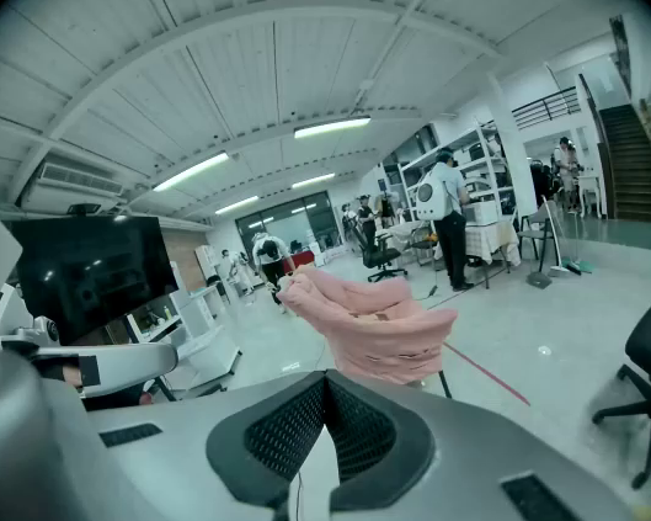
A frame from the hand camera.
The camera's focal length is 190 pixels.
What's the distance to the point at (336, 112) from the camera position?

2.70 m

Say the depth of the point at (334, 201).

5.80 m

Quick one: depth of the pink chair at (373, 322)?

0.63 m

